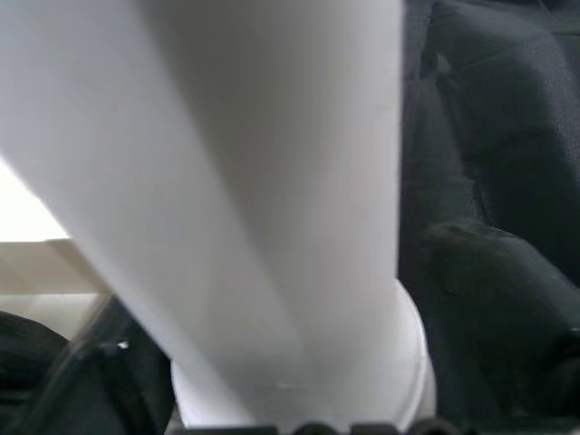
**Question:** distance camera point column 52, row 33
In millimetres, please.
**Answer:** 51

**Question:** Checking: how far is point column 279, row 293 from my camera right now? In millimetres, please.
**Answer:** 64

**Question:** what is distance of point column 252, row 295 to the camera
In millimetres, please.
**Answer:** 68

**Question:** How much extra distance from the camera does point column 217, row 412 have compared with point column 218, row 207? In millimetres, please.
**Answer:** 21

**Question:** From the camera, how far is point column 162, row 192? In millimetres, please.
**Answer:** 58

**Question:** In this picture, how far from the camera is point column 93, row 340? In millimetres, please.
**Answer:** 64

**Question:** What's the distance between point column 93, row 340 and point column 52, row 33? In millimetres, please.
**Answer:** 49

